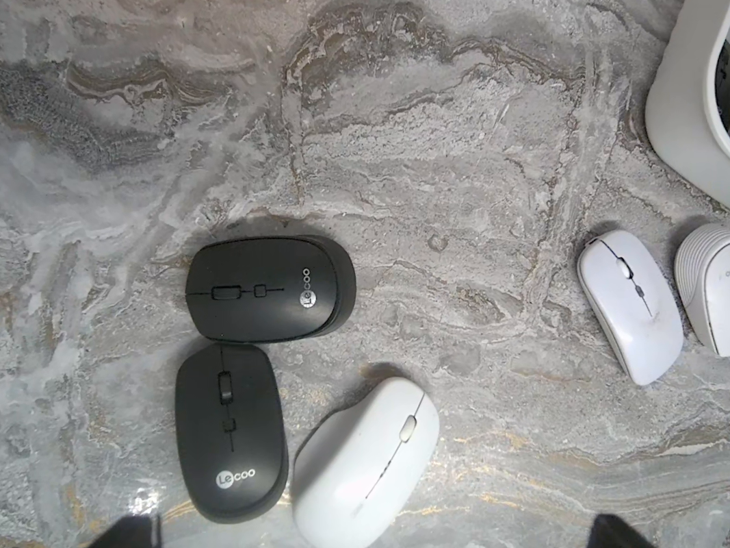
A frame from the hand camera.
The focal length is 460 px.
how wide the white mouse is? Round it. approximately 7 cm
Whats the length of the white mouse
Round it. approximately 11 cm
